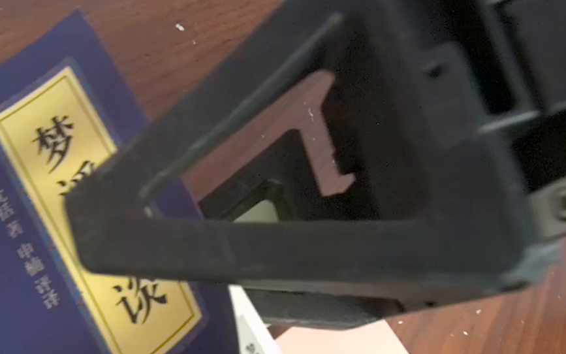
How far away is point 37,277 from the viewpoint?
0.138 m

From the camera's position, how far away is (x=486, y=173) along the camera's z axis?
8.2 centimetres

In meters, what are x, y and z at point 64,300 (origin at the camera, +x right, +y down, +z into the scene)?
(-0.075, 0.039, 0.138)

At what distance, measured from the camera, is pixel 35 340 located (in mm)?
128

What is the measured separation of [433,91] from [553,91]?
0.020m

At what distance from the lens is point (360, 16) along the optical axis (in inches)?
3.85

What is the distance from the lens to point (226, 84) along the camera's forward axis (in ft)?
0.304

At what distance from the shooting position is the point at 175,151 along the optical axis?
9.0 cm

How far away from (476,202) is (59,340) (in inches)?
4.98

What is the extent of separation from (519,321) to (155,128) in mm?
296

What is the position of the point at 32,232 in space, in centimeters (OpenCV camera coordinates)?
(-8.9, 1.8, 14.5)

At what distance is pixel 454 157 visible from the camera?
0.084 metres

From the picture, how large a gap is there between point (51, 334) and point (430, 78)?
0.422 feet

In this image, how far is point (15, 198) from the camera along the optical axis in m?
0.149

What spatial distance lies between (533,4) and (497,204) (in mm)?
35

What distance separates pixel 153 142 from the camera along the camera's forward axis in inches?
3.56

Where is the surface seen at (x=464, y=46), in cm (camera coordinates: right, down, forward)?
(3.4, -2.2, 9.3)
